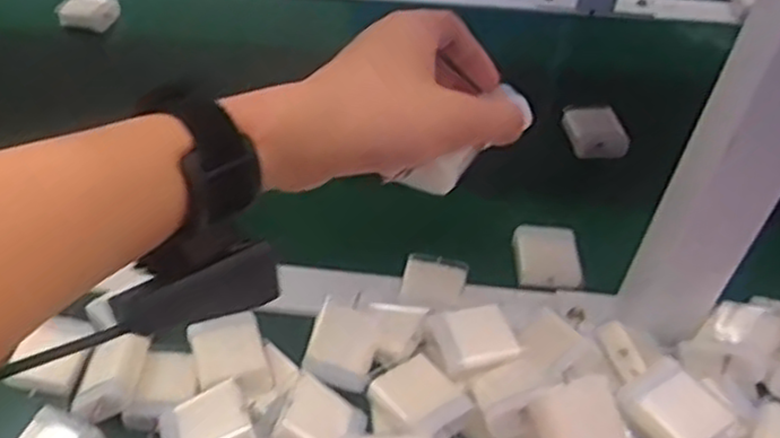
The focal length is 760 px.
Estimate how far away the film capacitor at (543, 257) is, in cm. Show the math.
Edge pixels: (514, 257), (580, 257)
True size ≈ 4.6 cm
Size in pixels = 580 - 514 = 66 px
Distance = focal length * true size / size in pixels = 760 * 4.6 / 66 = 53.0 cm
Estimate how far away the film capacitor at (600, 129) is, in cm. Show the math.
Edge pixels: (564, 133), (627, 133)
True size ≈ 5.1 cm
Size in pixels = 627 - 564 = 63 px
Distance = focal length * true size / size in pixels = 760 * 5.1 / 63 = 61.5 cm
